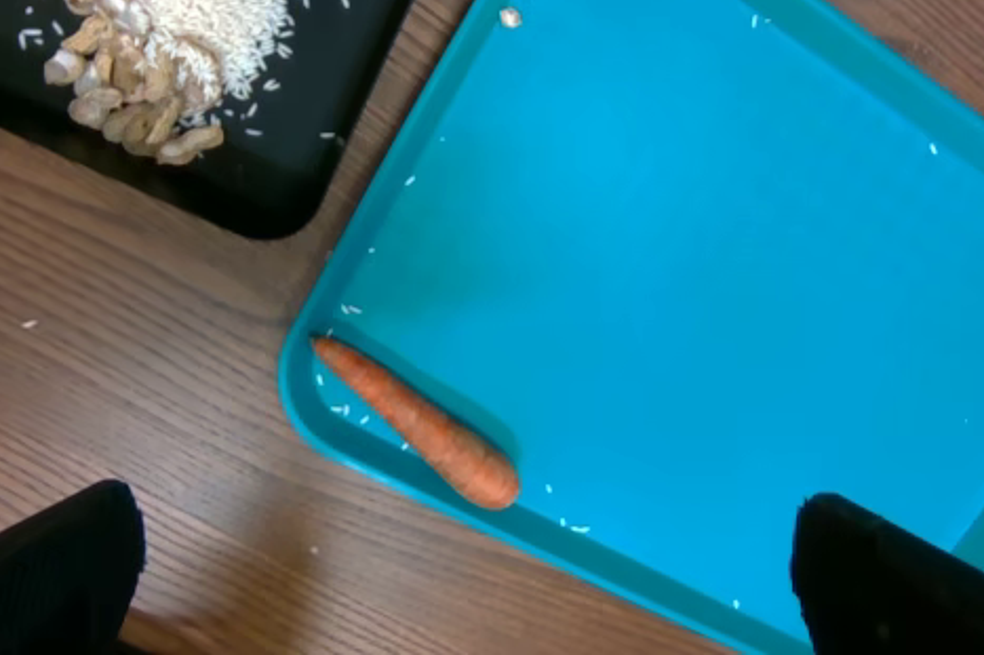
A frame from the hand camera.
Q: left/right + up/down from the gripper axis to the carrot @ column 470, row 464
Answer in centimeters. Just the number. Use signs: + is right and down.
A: (0.1, 15.4)
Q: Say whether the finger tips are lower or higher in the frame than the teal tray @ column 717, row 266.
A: Lower
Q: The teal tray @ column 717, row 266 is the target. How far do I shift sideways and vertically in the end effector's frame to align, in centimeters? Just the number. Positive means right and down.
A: (12.6, 7.6)
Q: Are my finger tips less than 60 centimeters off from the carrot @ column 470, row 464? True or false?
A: True
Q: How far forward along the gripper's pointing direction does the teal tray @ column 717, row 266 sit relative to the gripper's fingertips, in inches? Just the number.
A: 9.6
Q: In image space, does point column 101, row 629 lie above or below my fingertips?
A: Below
